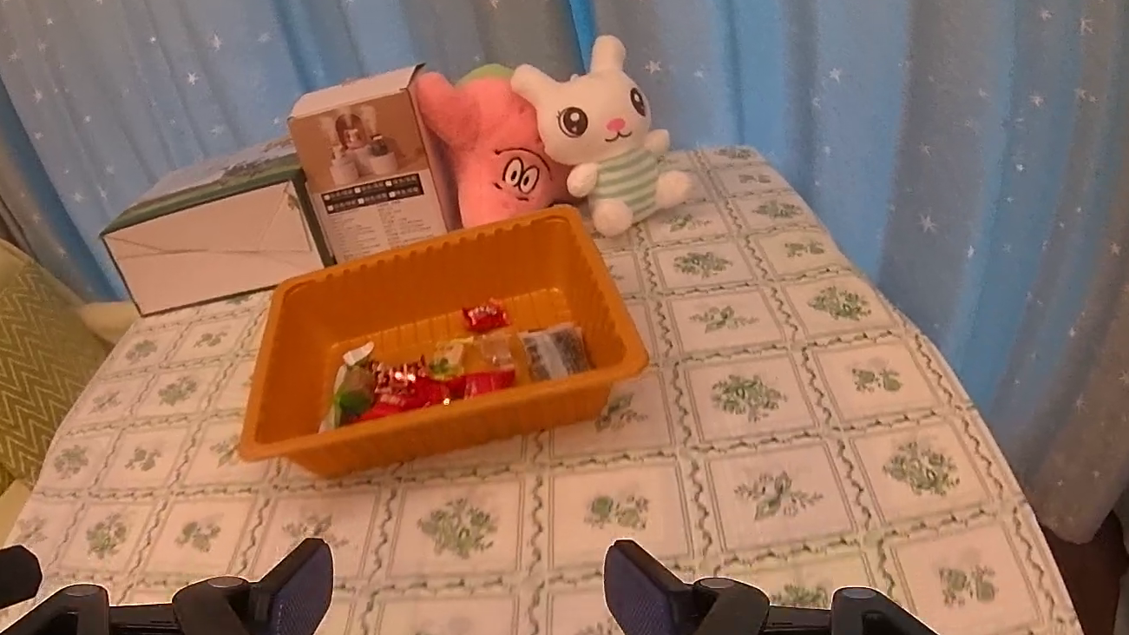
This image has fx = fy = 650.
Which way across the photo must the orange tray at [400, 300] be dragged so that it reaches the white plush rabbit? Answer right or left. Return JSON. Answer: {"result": "right"}
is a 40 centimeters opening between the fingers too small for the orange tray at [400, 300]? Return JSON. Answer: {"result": false}
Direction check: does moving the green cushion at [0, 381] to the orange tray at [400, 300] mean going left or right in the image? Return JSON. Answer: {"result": "right"}
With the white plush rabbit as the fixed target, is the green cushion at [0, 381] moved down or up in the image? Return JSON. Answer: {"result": "up"}
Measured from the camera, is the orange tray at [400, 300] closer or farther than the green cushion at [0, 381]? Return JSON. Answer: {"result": "closer"}
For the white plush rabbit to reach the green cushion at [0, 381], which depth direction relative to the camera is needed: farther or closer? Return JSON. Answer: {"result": "farther"}
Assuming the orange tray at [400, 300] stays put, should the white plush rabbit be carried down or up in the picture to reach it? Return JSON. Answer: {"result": "down"}
